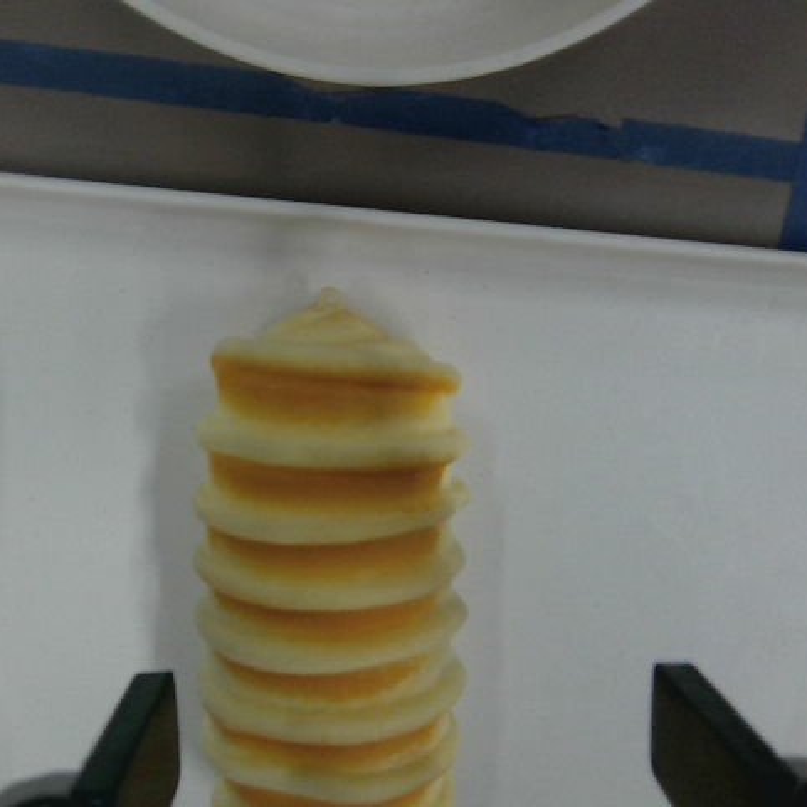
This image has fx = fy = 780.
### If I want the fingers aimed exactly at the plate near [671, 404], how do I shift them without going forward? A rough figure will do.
7 cm to the right, 5 cm up.

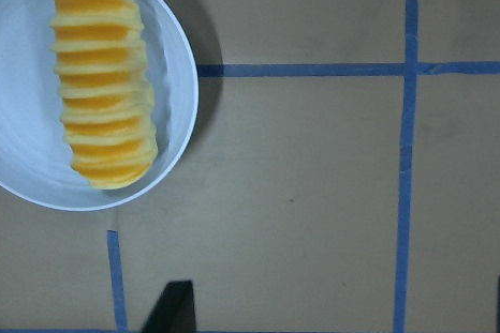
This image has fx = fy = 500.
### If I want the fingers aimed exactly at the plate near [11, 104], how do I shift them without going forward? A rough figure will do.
25 cm to the left, 4 cm up.

